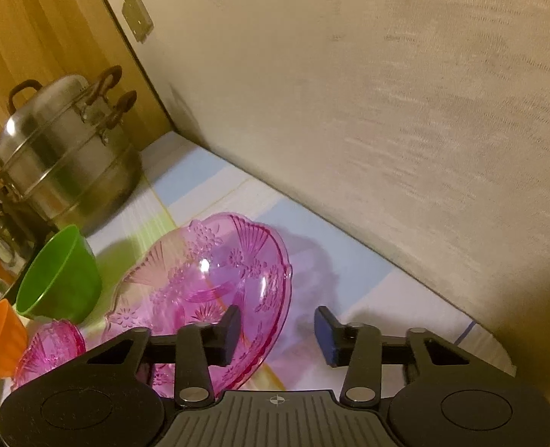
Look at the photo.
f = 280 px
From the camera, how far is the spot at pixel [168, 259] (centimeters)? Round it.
26 cm
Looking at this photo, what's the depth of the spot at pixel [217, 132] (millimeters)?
427 mm
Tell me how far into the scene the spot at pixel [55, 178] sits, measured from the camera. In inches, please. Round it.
15 in
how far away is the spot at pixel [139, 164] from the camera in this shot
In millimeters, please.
517 mm
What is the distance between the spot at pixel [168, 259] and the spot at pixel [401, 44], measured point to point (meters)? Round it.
0.26 m
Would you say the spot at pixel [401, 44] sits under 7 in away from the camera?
Yes
